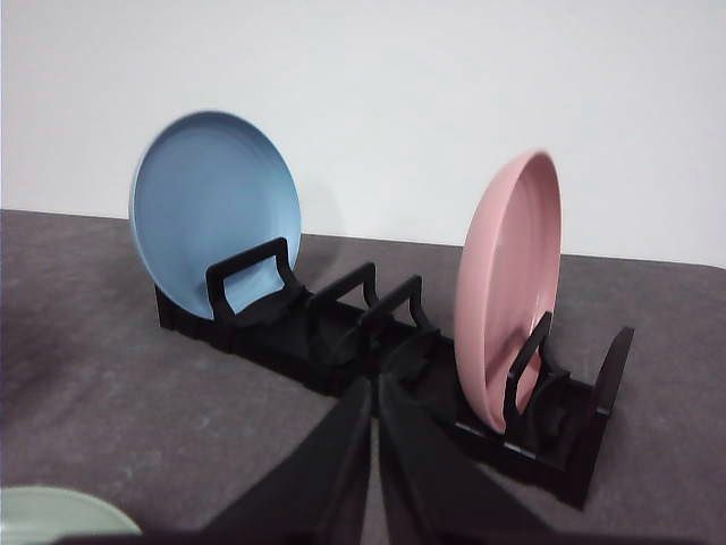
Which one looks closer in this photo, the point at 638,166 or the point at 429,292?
the point at 429,292

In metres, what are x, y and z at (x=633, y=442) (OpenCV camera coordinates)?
(0.197, 0.129, 0.389)

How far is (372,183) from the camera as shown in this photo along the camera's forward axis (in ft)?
2.382

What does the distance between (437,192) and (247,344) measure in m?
0.375

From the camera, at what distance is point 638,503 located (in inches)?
13.23

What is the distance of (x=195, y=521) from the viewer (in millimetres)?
309

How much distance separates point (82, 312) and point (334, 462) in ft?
1.730

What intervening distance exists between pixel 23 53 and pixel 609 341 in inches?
32.94

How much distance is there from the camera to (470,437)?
358 millimetres

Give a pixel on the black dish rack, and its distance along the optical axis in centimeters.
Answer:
[340,341], 44.9 centimeters

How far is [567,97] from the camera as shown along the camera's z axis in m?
0.652

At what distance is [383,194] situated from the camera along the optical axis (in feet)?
2.398

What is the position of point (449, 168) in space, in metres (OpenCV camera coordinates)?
(0.106, -0.141, 0.705)

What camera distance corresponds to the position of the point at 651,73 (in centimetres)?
63.1

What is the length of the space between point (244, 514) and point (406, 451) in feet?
0.096

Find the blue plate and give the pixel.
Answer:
(216, 216)

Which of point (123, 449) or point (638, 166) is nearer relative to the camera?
point (123, 449)

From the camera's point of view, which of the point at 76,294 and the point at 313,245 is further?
the point at 313,245

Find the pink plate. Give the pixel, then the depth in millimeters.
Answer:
(512, 283), 415 millimeters

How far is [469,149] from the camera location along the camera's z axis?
69.2cm
